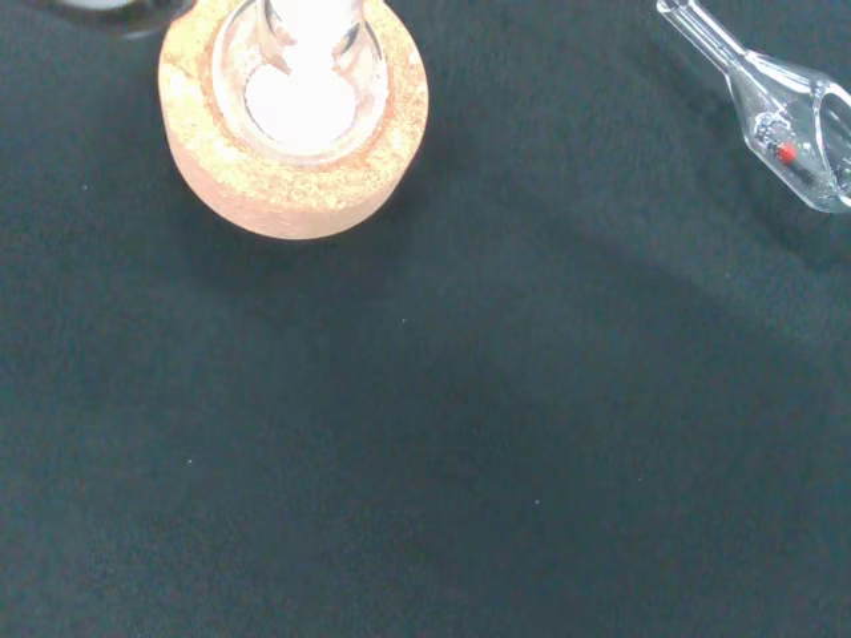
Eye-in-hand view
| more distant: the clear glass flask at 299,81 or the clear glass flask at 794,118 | The clear glass flask at 794,118 |
